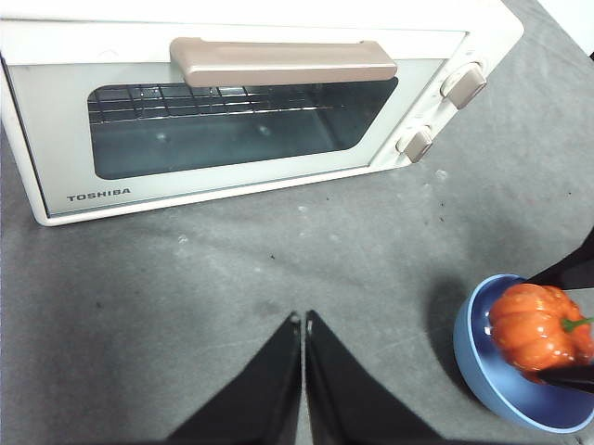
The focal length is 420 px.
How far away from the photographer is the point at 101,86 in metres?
0.226

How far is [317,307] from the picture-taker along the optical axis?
37.6cm

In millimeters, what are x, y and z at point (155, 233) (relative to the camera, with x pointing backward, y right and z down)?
(-360, -127, 9)

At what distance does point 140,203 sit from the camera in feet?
1.128

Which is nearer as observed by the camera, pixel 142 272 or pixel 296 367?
pixel 296 367

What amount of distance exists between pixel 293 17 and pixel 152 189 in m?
0.176

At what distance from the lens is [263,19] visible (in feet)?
0.745

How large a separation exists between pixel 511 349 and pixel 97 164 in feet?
1.123

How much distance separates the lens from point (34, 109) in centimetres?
22.3

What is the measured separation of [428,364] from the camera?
0.385 metres

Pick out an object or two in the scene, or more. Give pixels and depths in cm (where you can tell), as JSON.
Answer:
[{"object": "bowl", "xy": [478, 356]}, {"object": "pumpkin", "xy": [534, 327], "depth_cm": 33.2}, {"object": "steamer", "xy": [232, 111], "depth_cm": 41.6}]

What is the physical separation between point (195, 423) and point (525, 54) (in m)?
0.917

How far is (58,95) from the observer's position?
221 millimetres

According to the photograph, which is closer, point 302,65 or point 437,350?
point 302,65

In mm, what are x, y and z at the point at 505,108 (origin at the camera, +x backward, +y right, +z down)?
(-669, 318, -181)

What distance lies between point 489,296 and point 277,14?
0.314m

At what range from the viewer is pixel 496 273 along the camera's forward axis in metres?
0.474

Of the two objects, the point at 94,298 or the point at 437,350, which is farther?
the point at 437,350
